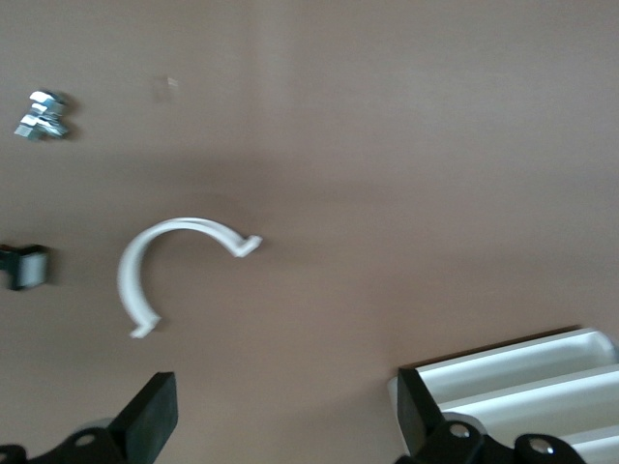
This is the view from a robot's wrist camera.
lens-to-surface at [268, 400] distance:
51.8 cm
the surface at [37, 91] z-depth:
40.2 cm
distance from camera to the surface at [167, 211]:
44.1 cm
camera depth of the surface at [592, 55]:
39.5 cm
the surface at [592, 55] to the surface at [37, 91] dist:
59.6 cm
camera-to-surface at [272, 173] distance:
42.9 cm
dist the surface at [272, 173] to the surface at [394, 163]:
13.9 cm
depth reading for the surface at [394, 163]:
42.7 cm
